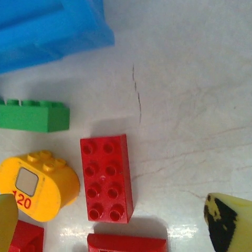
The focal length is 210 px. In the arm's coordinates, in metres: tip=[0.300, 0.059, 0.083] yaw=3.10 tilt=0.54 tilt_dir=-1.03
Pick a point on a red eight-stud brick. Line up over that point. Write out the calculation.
Red eight-stud brick: pixel (105, 178)
Where the gripper would land: (138, 170)
Error right in the image ~ -0.021 m
Error up in the image ~ -0.003 m
Image right, in the arm's axes = (cos(yaw), sin(yaw)) = (cos(3.10), sin(3.10)) = (-0.999, 0.042)
Image up, in the arm's axes = (-sin(yaw), cos(yaw)) = (-0.042, -0.999)
Move = error right * image right + error up * image up = -0.021 * (-0.999, 0.042) + (-0.003) * (-0.042, -0.999) = (0.021, 0.002) m
Goal = tip + move = (0.300, 0.059) + (0.021, 0.002) = (0.321, 0.061) m
Distance to move = sqrt(0.021**2 + 0.002**2) = 0.021 m
Already lined up (within 0.02 m)? 0.021 >= 0.02, so no
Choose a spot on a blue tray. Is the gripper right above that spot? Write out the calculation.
Blue tray: pixel (25, 37)
Where the gripper would land: (138, 170)
Error right in the image ~ -0.057 m
Error up in the image ~ 0.090 m
Image right, in the arm's axes = (cos(yaw), sin(yaw)) = (cos(3.10), sin(3.10)) = (-0.999, 0.042)
Image up, in the arm's axes = (-sin(yaw), cos(yaw)) = (-0.042, -0.999)
Move = error right * image right + error up * image up = -0.057 * (-0.999, 0.042) + 0.090 * (-0.042, -0.999) = (0.053, -0.092) m
Goal = tip + move = (0.300, 0.059) + (0.053, -0.092) = (0.353, -0.033) m
Distance to move = sqrt(0.053**2 + (-0.092)**2) = 0.106 m
Lined up (within 0.02 m)? 0.106 >= 0.02, so no
